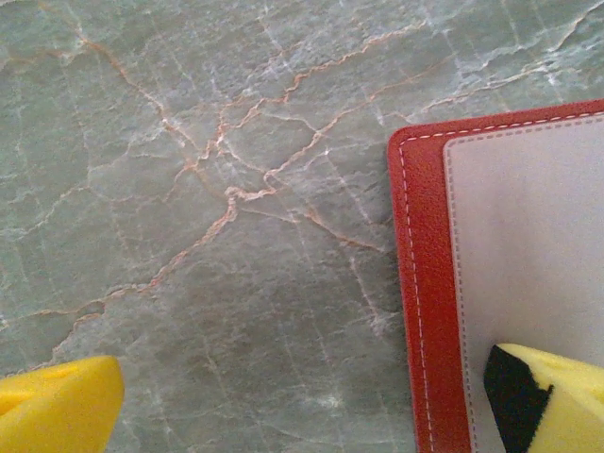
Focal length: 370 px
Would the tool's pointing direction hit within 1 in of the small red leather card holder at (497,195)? no
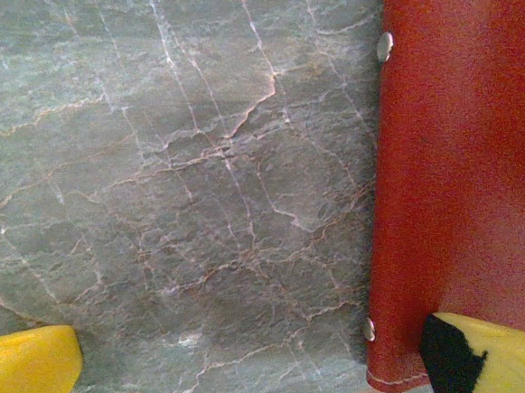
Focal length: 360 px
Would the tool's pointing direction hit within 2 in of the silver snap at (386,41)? no
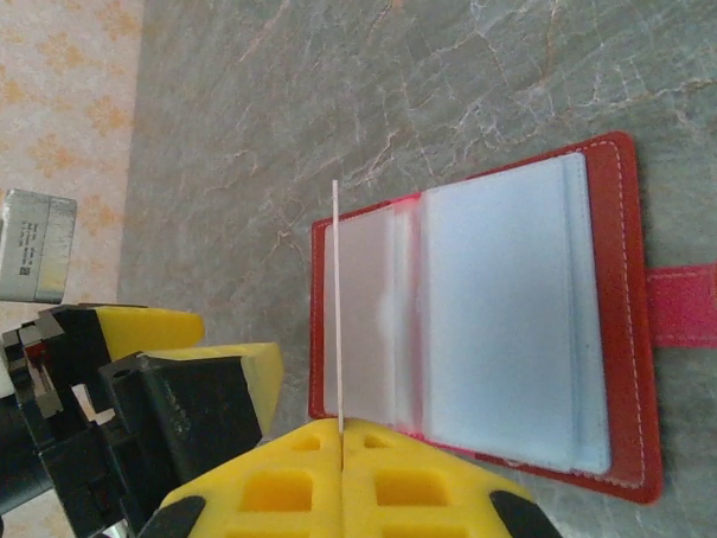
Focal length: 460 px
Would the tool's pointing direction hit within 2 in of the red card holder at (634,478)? no
